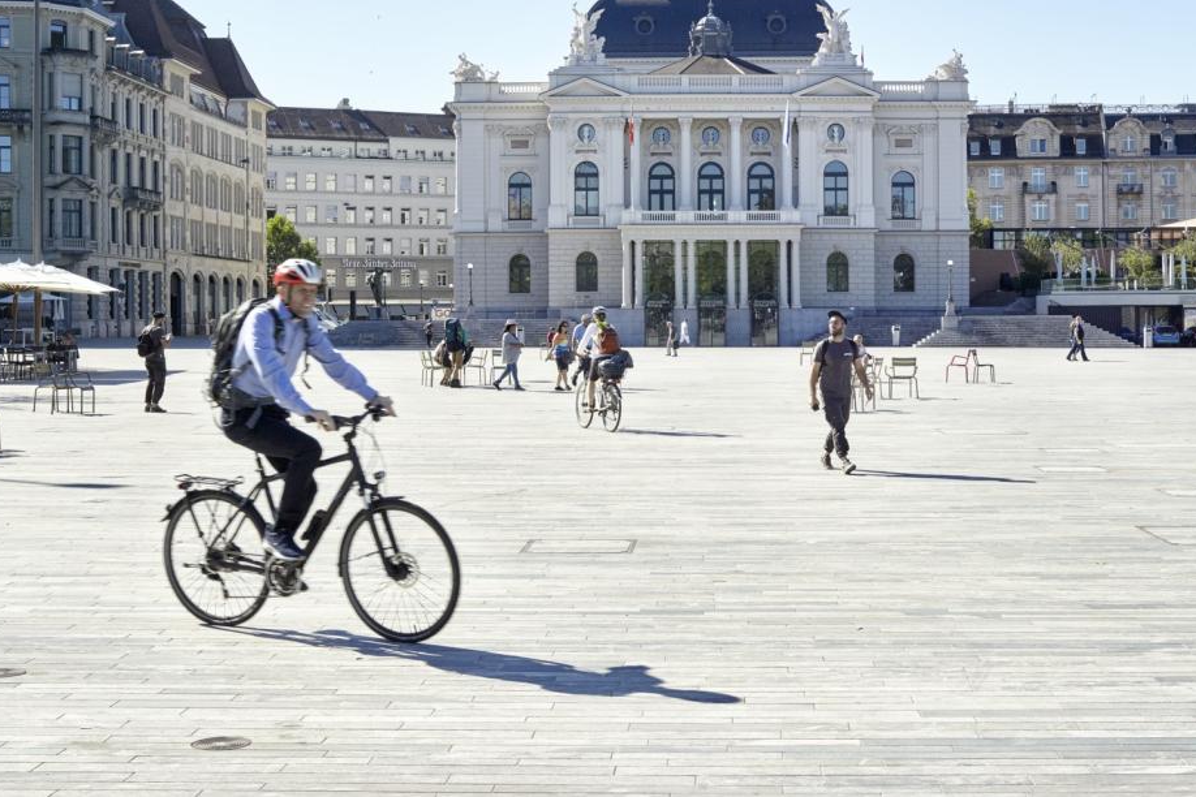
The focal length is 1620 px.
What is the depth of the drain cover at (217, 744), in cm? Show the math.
Edges: (191, 743), (251, 743)
Physical span ~ 24.4 cm
Span in the image = 251 - 191 = 60 px
Depth = focal length * physical span / span in the image = 1620 * 24.4 / 60 = 658.8 cm
